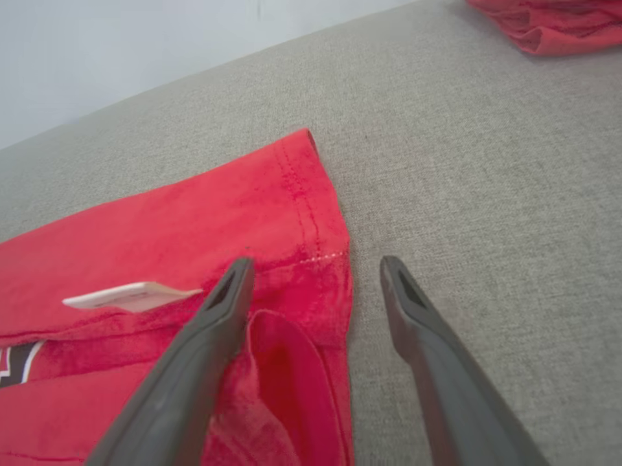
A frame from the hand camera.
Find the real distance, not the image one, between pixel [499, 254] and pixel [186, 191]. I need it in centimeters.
Somewhere around 14.5cm.
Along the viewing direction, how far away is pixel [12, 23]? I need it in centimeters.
Pixel [12, 23] sits about 44.5cm away.
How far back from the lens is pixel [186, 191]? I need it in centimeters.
Roughly 16.7cm from the viewpoint.
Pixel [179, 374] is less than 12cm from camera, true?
Yep.
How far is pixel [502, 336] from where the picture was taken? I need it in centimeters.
The camera is 9.3cm from pixel [502, 336].
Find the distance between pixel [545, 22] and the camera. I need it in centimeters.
Looks like 15.2cm.
